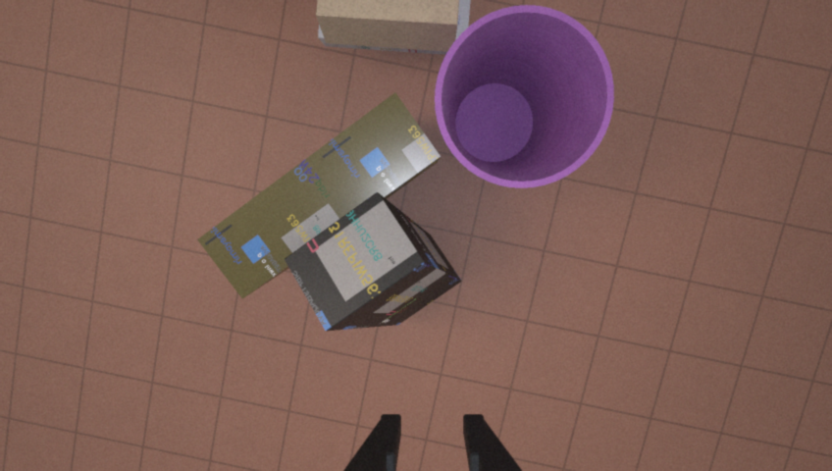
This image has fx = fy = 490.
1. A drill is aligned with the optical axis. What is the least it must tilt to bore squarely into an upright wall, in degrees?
83
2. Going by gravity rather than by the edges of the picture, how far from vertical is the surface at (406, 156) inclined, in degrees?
90
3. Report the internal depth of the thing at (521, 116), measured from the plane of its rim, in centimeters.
12.2
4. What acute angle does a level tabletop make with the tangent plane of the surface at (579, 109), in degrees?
84
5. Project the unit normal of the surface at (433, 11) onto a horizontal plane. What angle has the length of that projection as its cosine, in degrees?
75
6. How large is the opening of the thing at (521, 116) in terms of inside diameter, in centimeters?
8.6
